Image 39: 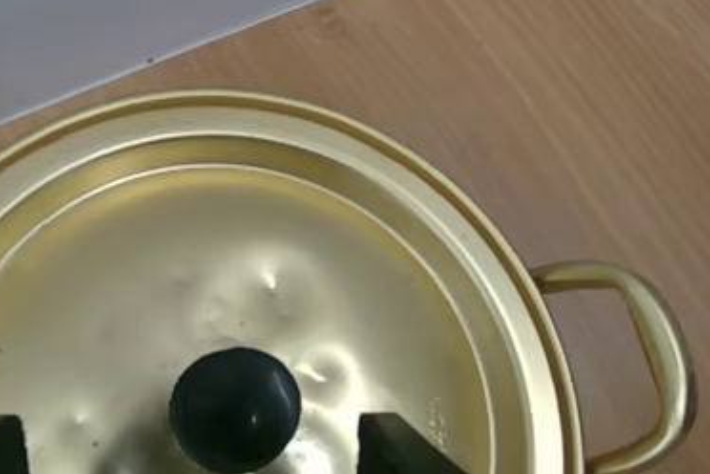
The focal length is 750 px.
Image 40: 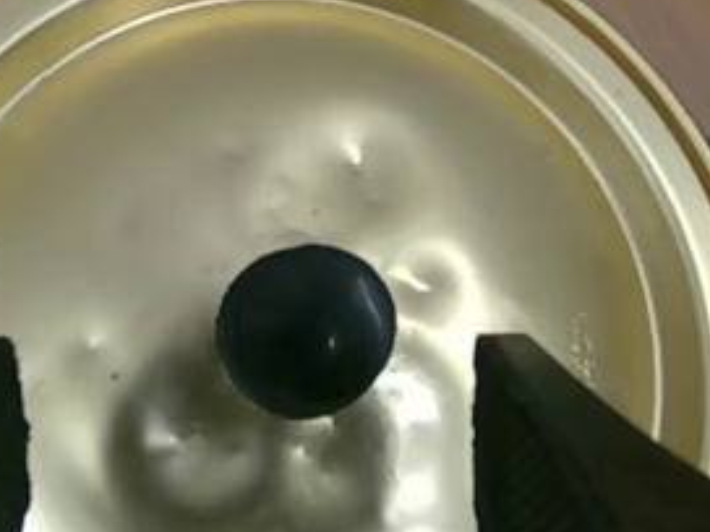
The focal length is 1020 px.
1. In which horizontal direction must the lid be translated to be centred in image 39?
right
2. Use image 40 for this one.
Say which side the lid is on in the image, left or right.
left
